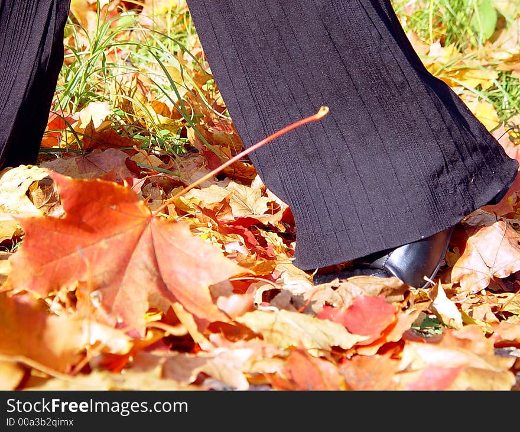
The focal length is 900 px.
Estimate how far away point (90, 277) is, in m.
0.508
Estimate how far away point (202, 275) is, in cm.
52.9
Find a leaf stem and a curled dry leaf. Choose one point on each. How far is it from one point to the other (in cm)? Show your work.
Leaf stem: at (245, 152), depth ≈ 55.0 cm
Curled dry leaf: at (299, 330), depth ≈ 53.7 cm
Difference across the image ≈ 11.2 cm
Depth difference = 55.0 − 53.7 = 1.3 cm
Total distance = √(difference across the image² + depth difference²) = √(11.2² + 1.3²) = 11.3 cm
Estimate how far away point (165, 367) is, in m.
0.483
